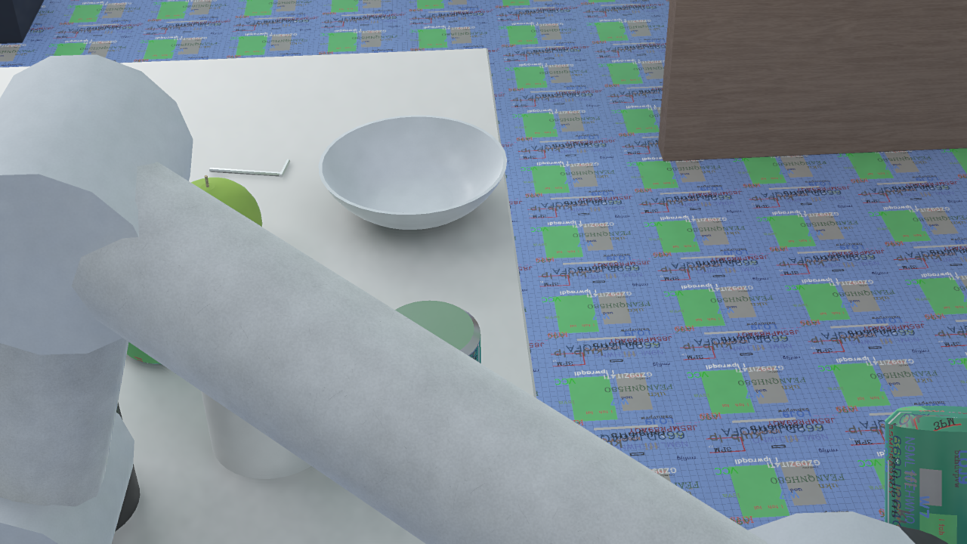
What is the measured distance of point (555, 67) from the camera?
3149mm

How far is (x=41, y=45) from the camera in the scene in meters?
3.284

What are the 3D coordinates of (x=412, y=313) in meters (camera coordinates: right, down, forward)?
(-0.045, 0.026, 0.799)

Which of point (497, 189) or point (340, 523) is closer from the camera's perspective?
point (340, 523)

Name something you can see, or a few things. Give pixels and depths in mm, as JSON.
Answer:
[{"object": "hex key", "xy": [251, 171], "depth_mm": 1160}]

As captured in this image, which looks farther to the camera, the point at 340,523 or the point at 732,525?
the point at 340,523

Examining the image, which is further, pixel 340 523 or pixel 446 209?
pixel 446 209

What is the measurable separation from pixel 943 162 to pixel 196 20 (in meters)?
1.929

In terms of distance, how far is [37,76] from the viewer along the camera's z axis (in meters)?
0.520

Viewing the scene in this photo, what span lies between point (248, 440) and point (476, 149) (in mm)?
405

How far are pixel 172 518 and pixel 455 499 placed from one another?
445mm

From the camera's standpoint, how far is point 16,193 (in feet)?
1.520

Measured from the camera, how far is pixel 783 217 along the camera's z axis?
2607mm

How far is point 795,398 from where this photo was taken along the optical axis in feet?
7.117

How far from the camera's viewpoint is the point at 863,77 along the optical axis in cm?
268.9

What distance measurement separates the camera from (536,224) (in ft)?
8.535

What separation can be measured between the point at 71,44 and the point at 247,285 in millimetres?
3044

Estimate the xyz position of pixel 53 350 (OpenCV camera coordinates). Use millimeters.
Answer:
(-172, 31, 508)
